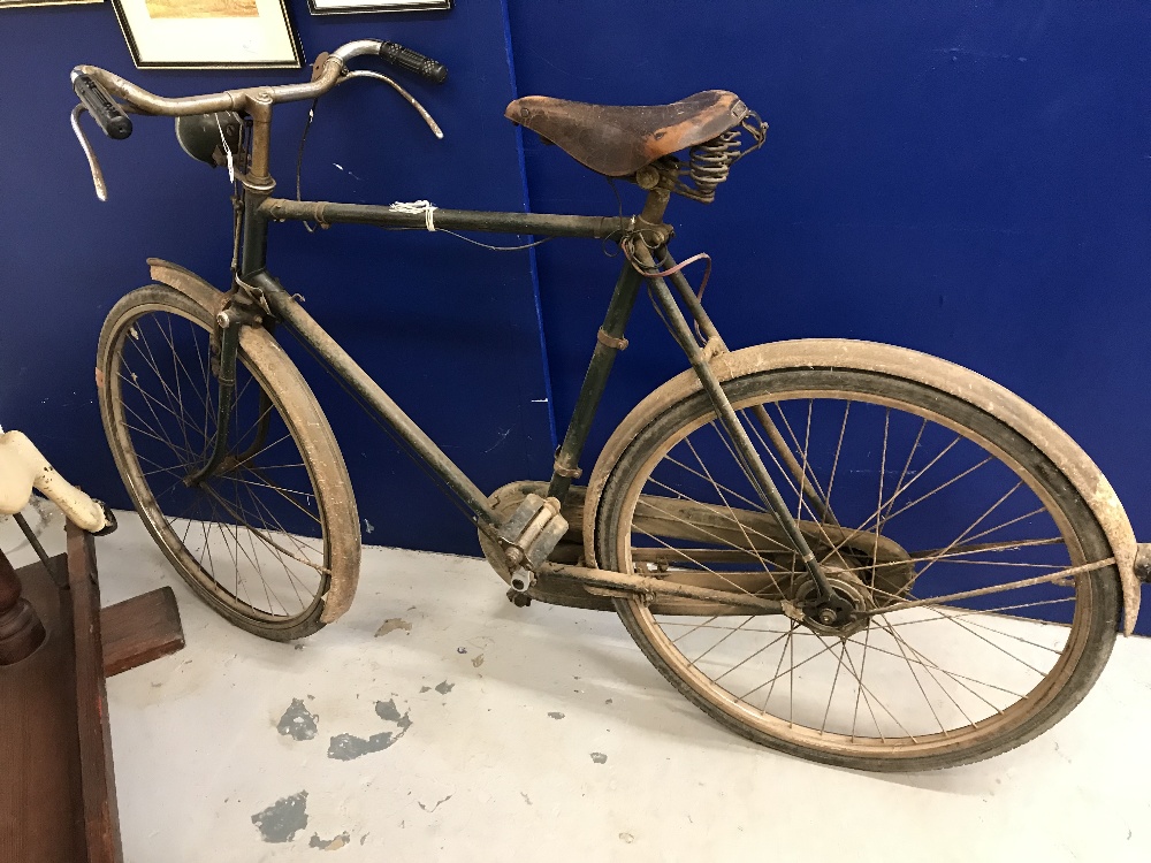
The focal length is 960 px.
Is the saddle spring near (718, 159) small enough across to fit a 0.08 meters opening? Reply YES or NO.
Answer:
YES
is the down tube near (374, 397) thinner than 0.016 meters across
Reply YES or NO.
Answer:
NO
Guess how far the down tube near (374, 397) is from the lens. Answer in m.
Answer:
~1.4 meters
